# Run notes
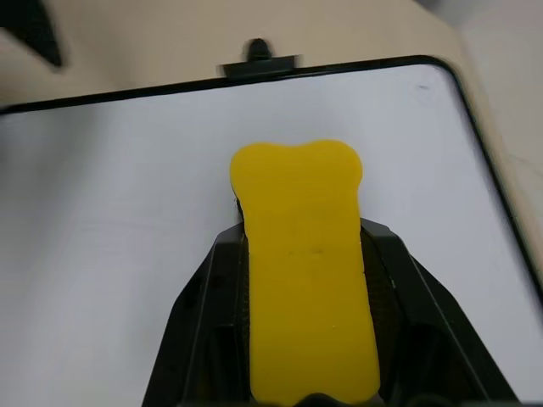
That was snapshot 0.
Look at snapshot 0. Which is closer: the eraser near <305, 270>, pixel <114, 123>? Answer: the eraser near <305, 270>
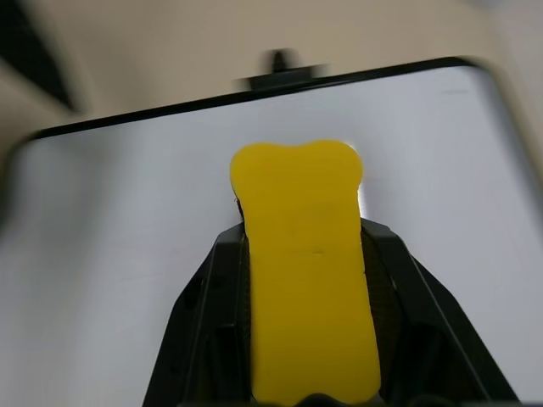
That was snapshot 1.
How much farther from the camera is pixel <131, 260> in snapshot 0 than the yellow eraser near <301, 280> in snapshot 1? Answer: 0.029m
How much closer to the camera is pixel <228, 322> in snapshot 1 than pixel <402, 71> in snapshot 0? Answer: 0.065m
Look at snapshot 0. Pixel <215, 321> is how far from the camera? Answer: 0.062m
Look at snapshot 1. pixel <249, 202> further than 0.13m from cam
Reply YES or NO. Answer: NO
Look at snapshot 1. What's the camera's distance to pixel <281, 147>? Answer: 0.092m
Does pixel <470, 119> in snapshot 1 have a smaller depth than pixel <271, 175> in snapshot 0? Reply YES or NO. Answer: NO
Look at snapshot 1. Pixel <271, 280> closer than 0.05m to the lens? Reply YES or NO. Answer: NO
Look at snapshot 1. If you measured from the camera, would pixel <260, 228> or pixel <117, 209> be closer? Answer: pixel <260, 228>
